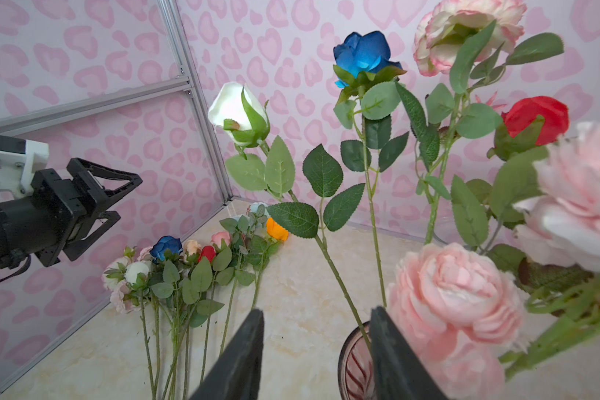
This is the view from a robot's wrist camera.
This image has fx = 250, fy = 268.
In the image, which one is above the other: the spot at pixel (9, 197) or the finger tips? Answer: the spot at pixel (9, 197)
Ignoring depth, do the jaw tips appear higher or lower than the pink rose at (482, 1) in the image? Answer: lower
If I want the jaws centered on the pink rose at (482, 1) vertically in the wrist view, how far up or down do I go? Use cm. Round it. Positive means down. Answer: -12
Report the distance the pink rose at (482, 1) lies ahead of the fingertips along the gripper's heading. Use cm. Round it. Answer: 17
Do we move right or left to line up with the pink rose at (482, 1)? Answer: right
